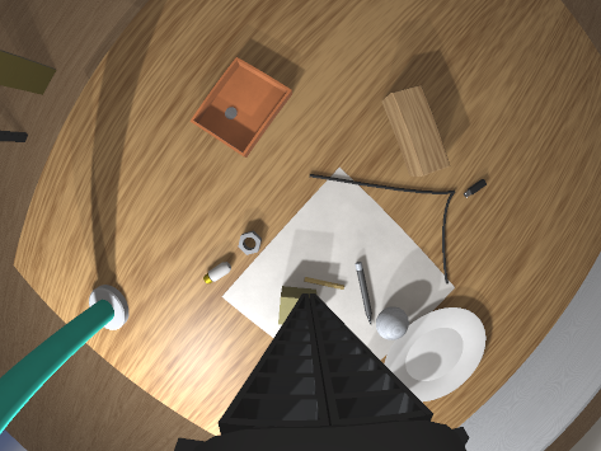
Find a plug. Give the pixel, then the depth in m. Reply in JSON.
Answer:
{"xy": [217, 272], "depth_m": 0.454}

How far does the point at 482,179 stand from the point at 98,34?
75.83 inches

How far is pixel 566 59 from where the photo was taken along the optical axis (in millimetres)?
404

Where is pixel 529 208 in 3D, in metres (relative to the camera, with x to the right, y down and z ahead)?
(0.447, -0.040, 0.460)

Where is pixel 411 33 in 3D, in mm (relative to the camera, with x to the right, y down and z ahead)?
(188, -332, 411)

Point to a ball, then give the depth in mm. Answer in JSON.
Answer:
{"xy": [391, 323], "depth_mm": 436}

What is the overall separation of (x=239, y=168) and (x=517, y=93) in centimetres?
53.9

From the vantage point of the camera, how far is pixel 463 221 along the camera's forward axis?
0.463m

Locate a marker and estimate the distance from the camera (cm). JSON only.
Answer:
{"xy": [364, 291], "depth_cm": 46.9}

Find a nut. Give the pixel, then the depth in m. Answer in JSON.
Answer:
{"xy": [243, 243], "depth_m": 0.455}

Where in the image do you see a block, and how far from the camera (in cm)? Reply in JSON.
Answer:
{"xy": [416, 131], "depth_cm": 38.7}

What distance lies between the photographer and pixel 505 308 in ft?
1.614

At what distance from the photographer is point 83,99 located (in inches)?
16.60

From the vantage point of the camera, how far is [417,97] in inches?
14.89

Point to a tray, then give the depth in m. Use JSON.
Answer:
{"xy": [248, 106], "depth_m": 0.430}

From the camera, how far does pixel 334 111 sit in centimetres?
43.5

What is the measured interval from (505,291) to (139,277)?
706 millimetres

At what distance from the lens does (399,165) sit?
44.9 cm

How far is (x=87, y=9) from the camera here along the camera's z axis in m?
1.132

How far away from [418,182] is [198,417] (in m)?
0.649
